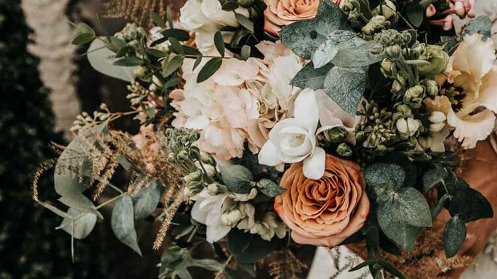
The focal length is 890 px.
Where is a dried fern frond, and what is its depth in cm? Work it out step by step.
Location: (109, 160)
Edge pixels: (56, 146), (182, 188)
Apparent span = sqrt((182 - 56)^2 + (188 - 146)^2) = 133 px
Actual span: about 10.6 cm
Depth = focal length * actual span / apparent span = 890 * 10.6 / 133 = 70.9 cm
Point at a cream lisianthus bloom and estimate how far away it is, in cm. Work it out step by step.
Location: (474, 91)
Edge pixels: (468, 148), (480, 35)
Apparent span = sqrt((480 - 468)^2 + (148 - 35)^2) = 114 px
Actual span: about 8.1 cm
Depth = focal length * actual span / apparent span = 890 * 8.1 / 114 = 63.2 cm
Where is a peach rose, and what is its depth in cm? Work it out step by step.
Location: (324, 203)
Edge pixels: (280, 218), (363, 189)
Apparent span = sqrt((363 - 280)^2 + (218 - 189)^2) = 88 px
Actual span: about 6.2 cm
Depth = focal length * actual span / apparent span = 890 * 6.2 / 88 = 62.7 cm
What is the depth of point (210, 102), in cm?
65.2
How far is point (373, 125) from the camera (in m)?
0.625
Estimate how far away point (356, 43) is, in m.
0.593
